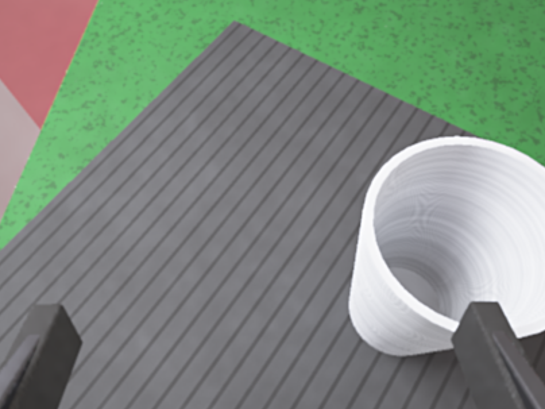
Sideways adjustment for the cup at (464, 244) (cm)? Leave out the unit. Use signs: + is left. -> -9.3
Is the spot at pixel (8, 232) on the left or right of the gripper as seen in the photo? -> left
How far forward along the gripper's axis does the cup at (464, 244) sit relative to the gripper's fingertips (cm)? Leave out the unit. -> 7.1
